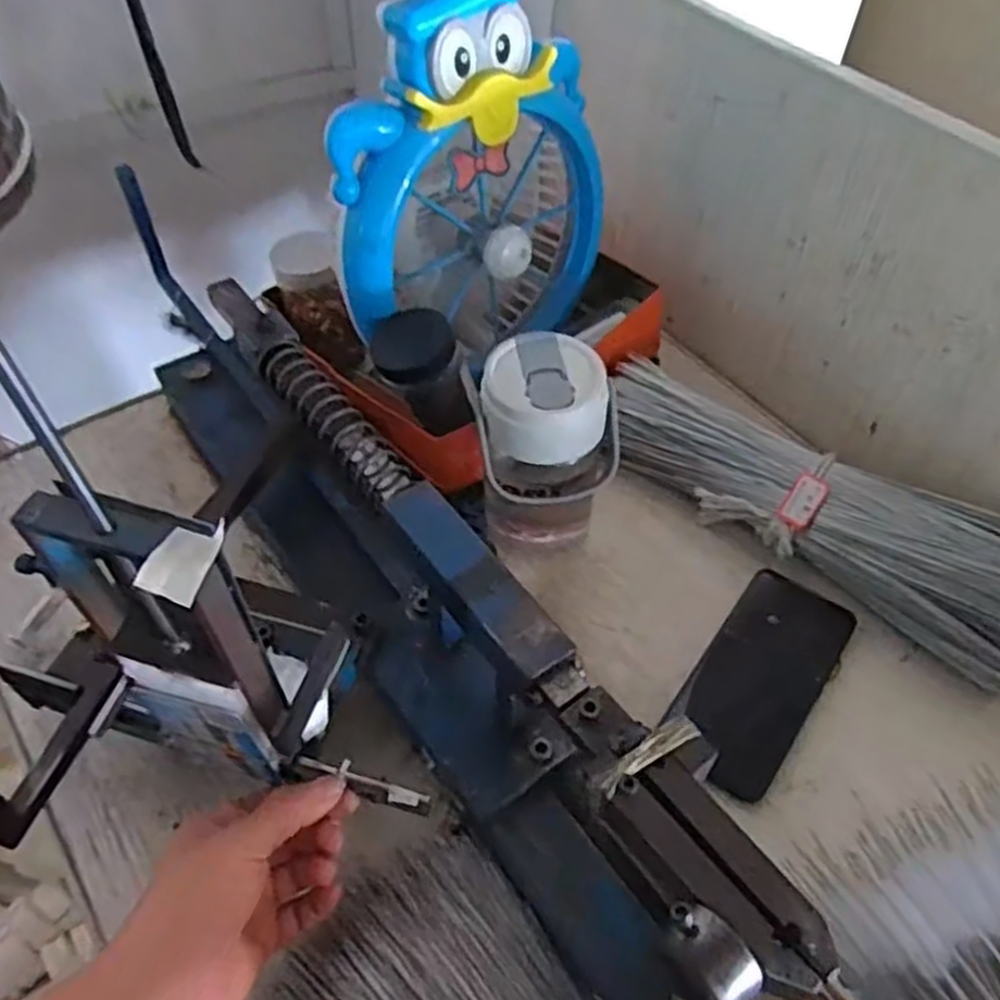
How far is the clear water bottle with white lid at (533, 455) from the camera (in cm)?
56.7
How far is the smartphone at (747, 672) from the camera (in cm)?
55.6
